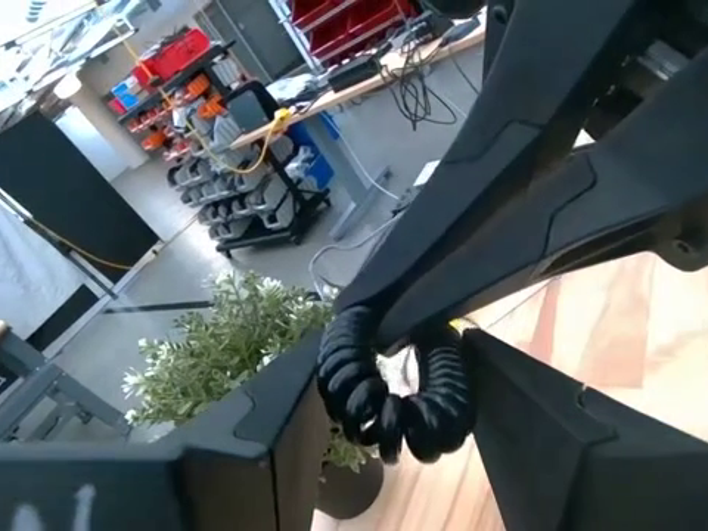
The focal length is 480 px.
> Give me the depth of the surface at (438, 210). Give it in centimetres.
Depth: 9 centimetres.
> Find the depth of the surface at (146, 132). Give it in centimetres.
Depth: 315 centimetres.
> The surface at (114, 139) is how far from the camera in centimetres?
I'd estimate 494 centimetres.
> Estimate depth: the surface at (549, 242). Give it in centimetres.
It's 9 centimetres away.
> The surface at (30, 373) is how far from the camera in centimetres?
The camera is 237 centimetres from the surface at (30, 373).
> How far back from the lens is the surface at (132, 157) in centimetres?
Estimated at 505 centimetres.
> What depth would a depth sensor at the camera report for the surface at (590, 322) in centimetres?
The depth is 41 centimetres.
